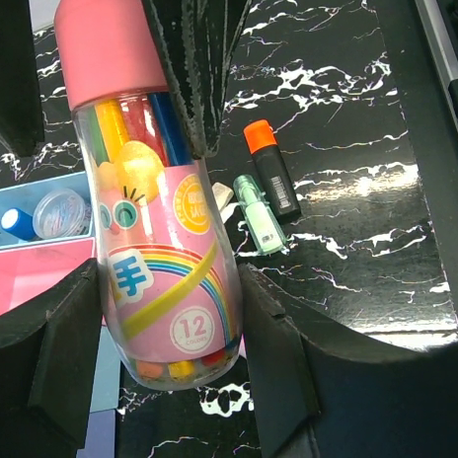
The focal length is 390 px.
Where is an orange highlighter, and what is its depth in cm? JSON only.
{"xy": [273, 173], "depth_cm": 36.8}
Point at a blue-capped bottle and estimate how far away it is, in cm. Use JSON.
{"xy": [16, 222], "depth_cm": 40.3}
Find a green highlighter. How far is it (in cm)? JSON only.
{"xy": [263, 217], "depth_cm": 35.6}
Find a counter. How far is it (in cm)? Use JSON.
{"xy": [357, 114], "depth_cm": 37.3}
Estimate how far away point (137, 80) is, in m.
0.110
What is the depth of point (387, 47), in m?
0.392
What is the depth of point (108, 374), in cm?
36.2
